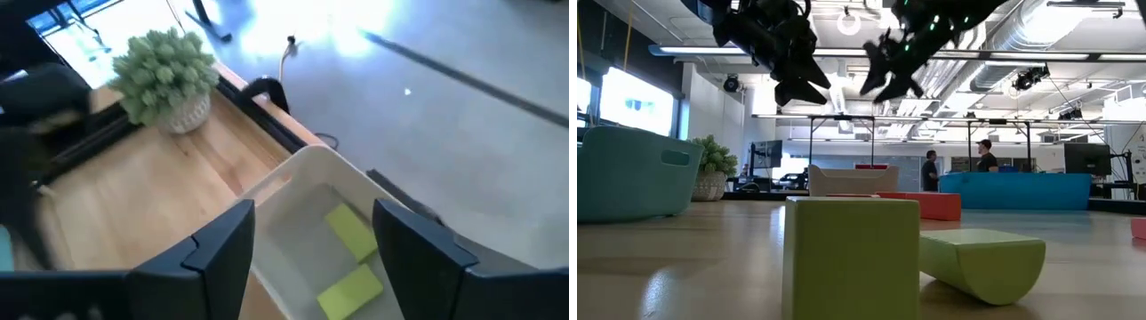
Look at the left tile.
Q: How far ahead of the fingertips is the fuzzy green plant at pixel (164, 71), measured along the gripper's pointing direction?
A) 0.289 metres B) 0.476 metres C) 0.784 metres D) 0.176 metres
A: A
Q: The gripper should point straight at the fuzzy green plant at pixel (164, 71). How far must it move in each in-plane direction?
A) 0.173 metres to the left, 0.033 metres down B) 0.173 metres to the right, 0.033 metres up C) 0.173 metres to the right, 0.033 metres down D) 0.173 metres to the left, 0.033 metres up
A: D
